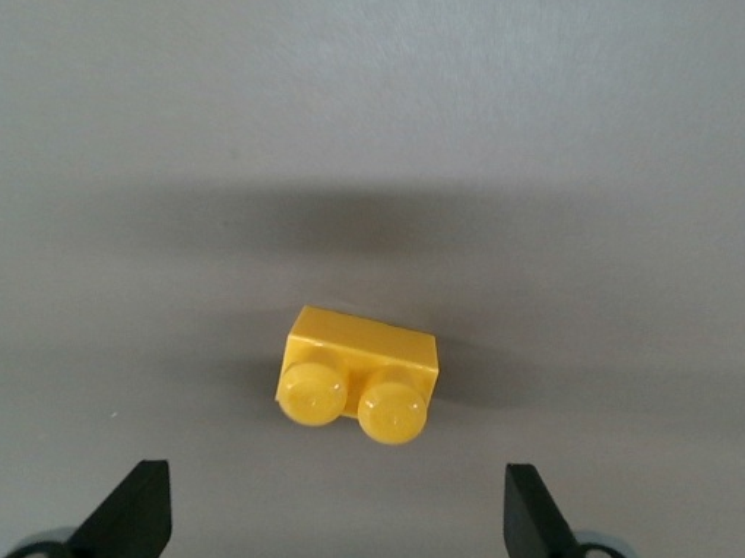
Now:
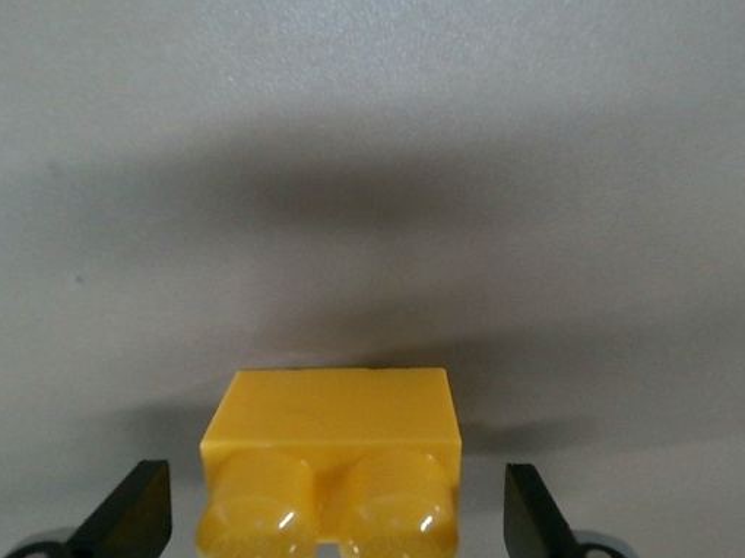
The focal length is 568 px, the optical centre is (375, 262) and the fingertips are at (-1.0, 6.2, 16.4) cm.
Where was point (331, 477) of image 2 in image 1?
[358, 373]
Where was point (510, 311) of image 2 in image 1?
[484, 306]
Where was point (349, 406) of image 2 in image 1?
[374, 339]
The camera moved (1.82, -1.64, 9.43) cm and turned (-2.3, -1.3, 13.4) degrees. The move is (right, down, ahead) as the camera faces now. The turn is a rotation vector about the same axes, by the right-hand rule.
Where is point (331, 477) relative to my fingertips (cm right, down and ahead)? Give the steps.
In image 1: (358, 373)
Lens distortion: small
With the camera's turn undone = (358, 373) rotated by (2.3, 1.3, -13.4) degrees = (394, 349)
Parallax in y = 349 − 477 = -128 px
Pixels from centre = 349 − 262 = 87 px
Depth = (focal length × move down − pixels from centre × move ahead) / parallax = (568 × (-1.64) − 87 × 9.43) / (-128) = (-931.52 − 820.41) / (-128) = -1751.93 / (-128) = 13.7 cm
Right of the camera = (x − centre x) × depth / focal length = (331 − 375) × 13.7 / 568 = -1.1 cm
Down from the camera = (y − centre y) × depth / focal length = (477 − 262) × 13.7 / 568 = 5.2 cm
From the fingertips = (right, down, depth) − fingertips = (-1.1, 5.2, 13.7) − (-1.0, 6.2, 16.4) = (-0.1, -1.0, -2.7) cm
Between the fingers? maybe
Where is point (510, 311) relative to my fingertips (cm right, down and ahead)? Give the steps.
In image 1: (484, 306)
Lens distortion: small
With the camera's turn undone = (484, 306) rotated by (2.3, 1.3, -13.4) degrees = (502, 255)
Parallax in y = 255 − 311 = -56 px
Pixels from centre = 255 − 262 = -7 px
Depth = (focal length × move down − pixels from centre × move ahead) / parallax = (568 × (-1.64) − (-7) × 9.43) / (-56) = (-931.52 − (-66.01)) / (-56) = -865.51 / (-56) = 15.5 cm
Right of the camera = (x − centre x) × depth / focal length = (510 − 375) × 15.5 / 568 = 3.7 cm
Down from the camera = (y − centre y) × depth / focal length = (311 − 262) × 15.5 / 568 = 1.3 cm
From the fingertips = (right, down, depth) − fingertips = (3.7, 1.3, 15.5) − (-1.0, 6.2, 16.4) = (4.7, -4.9, -0.9) cm
Between the fingers? no
